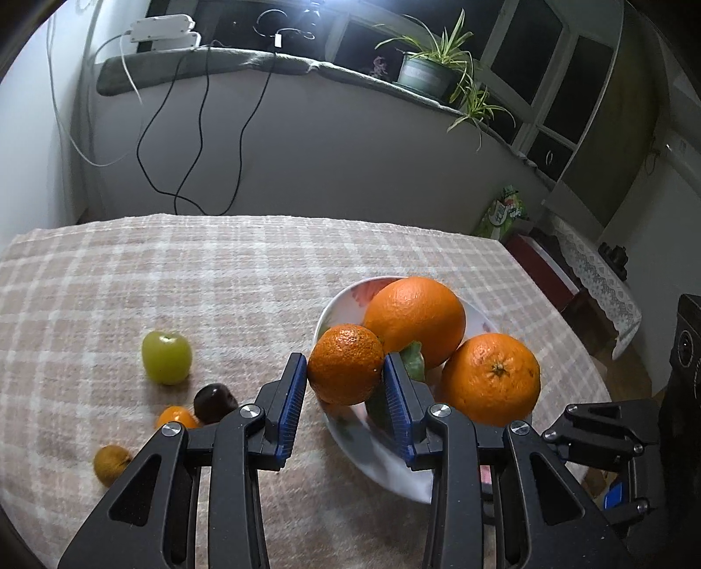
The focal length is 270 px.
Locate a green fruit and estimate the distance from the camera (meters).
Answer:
(166,357), 0.124 meters

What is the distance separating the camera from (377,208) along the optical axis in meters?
0.69

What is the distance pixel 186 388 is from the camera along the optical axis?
0.453ft

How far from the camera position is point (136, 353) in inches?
5.40

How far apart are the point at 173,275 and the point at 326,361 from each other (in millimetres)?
163

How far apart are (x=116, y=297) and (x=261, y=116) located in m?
0.42

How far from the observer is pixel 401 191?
0.67 meters

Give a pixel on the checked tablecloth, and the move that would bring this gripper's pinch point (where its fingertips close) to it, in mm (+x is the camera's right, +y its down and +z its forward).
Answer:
[218,285], offset (-102, -40, 71)

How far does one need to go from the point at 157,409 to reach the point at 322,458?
0.10 meters

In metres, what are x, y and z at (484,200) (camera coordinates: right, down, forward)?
(0.479, -0.314, 0.804)

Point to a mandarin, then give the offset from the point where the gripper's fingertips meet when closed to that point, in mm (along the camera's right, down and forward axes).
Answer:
(345, 370), offset (0, -1, -21)

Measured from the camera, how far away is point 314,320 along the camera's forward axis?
209 mm

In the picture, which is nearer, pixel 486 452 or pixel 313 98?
pixel 486 452

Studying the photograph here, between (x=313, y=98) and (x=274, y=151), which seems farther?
(x=274, y=151)

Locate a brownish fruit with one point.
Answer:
(111, 464)

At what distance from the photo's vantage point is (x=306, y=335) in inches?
7.73

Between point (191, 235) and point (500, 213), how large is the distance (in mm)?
916

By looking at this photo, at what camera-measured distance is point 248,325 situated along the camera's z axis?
0.610ft

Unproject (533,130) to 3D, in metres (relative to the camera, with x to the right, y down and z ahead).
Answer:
(1.462, -1.251, 1.425)

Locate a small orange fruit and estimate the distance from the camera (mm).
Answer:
(175,416), 109 mm

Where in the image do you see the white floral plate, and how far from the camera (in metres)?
(386, 468), 0.115 metres

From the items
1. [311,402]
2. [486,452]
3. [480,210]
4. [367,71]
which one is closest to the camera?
[486,452]

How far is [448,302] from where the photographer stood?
0.540 feet
